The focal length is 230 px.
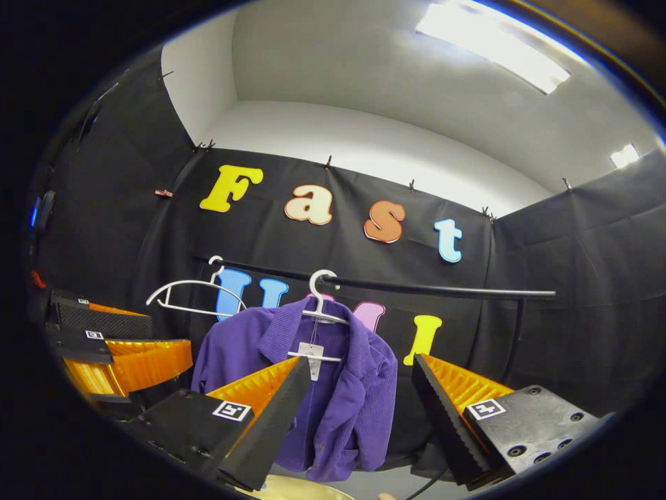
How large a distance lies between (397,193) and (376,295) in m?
0.666

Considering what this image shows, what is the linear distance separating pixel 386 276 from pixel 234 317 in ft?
2.473

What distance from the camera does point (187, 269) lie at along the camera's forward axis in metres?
0.828

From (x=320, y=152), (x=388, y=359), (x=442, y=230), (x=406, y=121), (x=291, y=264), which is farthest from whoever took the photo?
(x=406, y=121)

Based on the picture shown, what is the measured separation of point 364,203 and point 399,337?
2.468 feet

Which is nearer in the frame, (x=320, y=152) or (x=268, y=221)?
(x=268, y=221)

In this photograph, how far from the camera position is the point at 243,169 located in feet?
3.506

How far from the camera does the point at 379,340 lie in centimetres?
40.1

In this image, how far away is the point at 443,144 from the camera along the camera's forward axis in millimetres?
2094

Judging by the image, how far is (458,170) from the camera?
1.945 m

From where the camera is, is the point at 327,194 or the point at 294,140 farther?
the point at 294,140

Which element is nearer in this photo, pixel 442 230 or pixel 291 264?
pixel 291 264

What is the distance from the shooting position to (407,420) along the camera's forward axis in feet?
2.247

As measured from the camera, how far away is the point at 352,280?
37.6 cm

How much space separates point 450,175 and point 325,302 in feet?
6.946

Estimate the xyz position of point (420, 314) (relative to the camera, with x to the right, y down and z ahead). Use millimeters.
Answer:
(391, 333, 917)

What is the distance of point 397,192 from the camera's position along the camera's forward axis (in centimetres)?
118.2

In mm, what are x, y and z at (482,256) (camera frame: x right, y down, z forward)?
(905, 41, 1133)

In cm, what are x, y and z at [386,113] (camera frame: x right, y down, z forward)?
(55.3, -177.2, 203.3)

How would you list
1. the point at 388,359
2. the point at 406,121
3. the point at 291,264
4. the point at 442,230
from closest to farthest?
the point at 388,359
the point at 291,264
the point at 442,230
the point at 406,121

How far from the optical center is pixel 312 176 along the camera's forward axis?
112.1 centimetres

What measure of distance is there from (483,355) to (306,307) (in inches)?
41.57

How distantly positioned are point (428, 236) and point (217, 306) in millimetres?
1076
